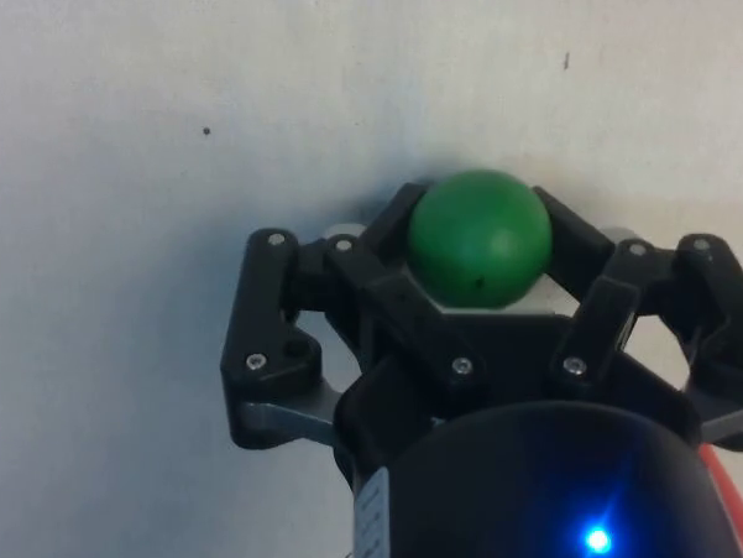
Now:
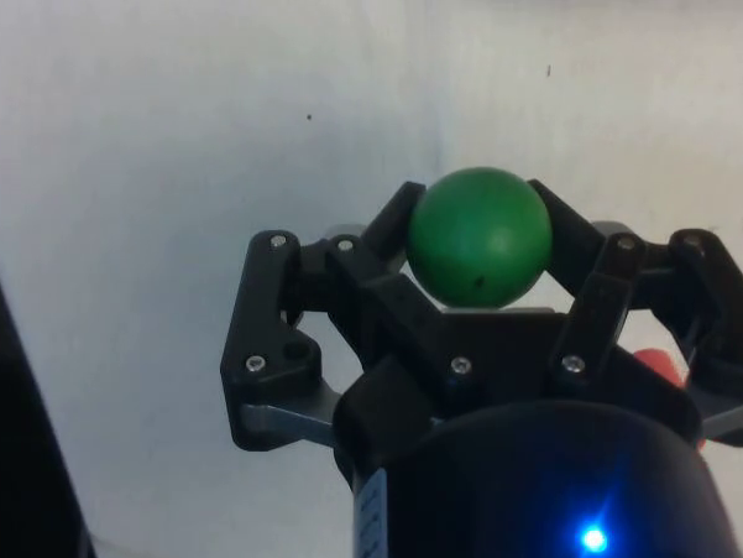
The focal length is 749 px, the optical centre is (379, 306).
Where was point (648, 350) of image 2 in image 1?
hidden
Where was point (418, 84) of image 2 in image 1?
[373, 80]
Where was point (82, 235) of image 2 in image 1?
out of view
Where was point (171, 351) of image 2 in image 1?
[23, 461]
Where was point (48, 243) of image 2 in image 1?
out of view
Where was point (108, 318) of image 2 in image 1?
out of view
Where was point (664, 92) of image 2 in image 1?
[729, 89]
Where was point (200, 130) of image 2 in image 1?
[35, 152]
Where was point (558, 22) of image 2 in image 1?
out of view
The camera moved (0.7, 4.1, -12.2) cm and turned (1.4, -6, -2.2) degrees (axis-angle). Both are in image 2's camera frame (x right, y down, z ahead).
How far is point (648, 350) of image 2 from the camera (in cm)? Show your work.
In image 1: hidden, so can't triangulate
Estimated depth ≈ 43.8 cm
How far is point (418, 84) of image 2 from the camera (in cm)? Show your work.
In image 1: (373, 80)
Lens distortion: small
With the camera's turn undone = (373, 80) rotated by (-1.4, 6, 2.2) degrees = (460, 100)
Shift in x = 460 - 418 = 42 px
Pixels from centre = 460 - 379 = 81 px
Depth = (focal length * move right - pixels from centre * move ahead) / shift = (749 * 0.7 - 81 * (-12.2)) / 42 = (524.3 - (-988.2)) / 42 = 1512.5 / 42 = 36.0 cm
